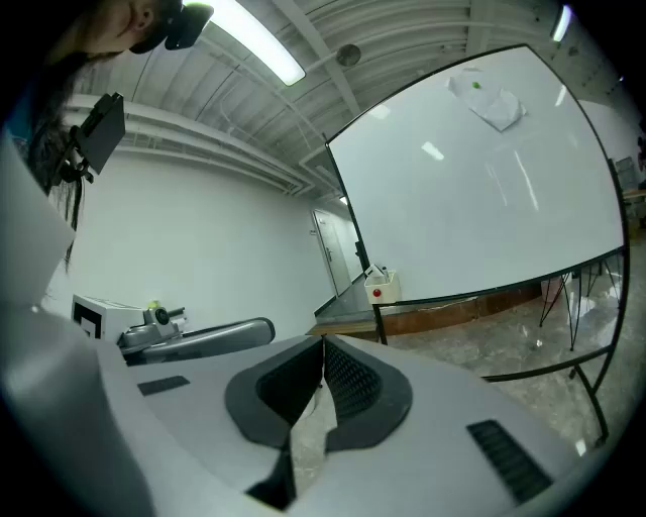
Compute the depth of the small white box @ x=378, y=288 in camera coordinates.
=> 0.58 m
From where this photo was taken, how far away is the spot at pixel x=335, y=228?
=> 4.22 m
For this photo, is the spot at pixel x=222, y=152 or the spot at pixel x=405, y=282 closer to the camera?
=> the spot at pixel x=405, y=282
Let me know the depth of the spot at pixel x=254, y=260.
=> 1.79 m
